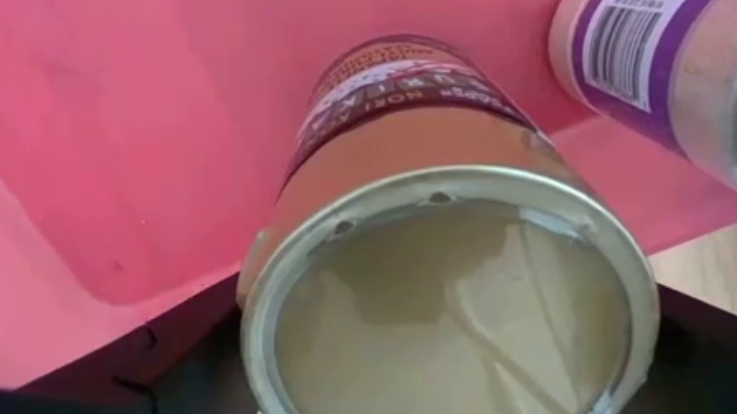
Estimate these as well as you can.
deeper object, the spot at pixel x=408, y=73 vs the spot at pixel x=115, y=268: The spot at pixel x=115, y=268.
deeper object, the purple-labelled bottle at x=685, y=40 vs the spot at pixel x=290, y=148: The spot at pixel x=290, y=148.
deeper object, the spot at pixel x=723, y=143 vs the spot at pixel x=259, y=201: The spot at pixel x=259, y=201.
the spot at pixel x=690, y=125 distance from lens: 10.1 cm.
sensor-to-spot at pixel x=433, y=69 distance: 10.7 cm.
